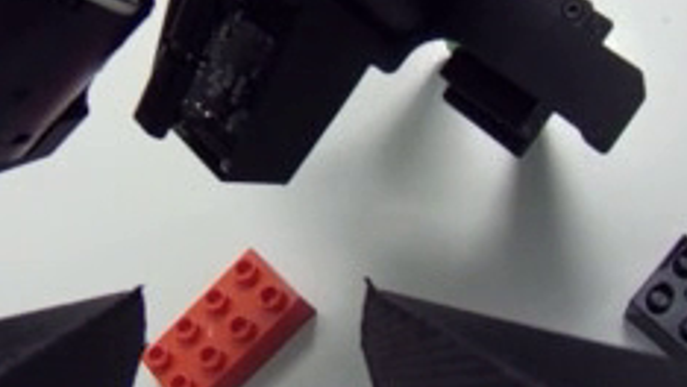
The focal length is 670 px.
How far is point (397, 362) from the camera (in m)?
0.10
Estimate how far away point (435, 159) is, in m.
0.26
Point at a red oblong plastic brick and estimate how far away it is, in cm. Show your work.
Position in the image: (227, 335)
Edges: (192, 305), (258, 372)
Span in the image = sqrt((258 - 192)^2 + (372 - 305)^2) = 94 px
Actual span ≈ 3.6 cm
Distance from the camera = focal length * actual span / span in the image = 670 * 3.6 / 94 = 25.7 cm
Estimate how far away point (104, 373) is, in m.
0.09
